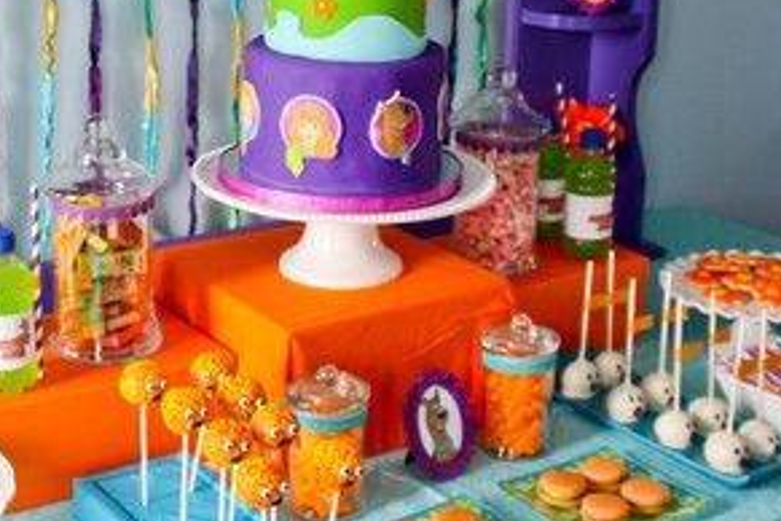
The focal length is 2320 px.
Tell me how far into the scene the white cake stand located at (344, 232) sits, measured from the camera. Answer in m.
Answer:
2.45
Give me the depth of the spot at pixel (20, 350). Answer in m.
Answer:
2.27
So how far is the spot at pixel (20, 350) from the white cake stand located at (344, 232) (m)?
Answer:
0.39
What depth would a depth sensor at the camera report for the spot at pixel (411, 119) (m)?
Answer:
2.38
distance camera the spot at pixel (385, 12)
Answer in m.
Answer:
2.37
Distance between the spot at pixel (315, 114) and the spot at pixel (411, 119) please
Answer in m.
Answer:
0.10
